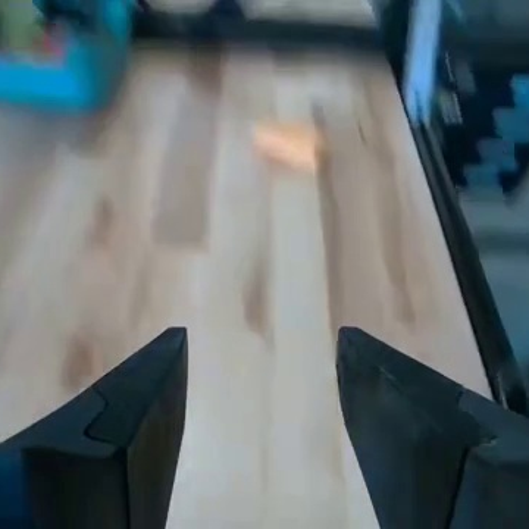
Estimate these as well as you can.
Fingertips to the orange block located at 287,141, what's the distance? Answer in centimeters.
38.8
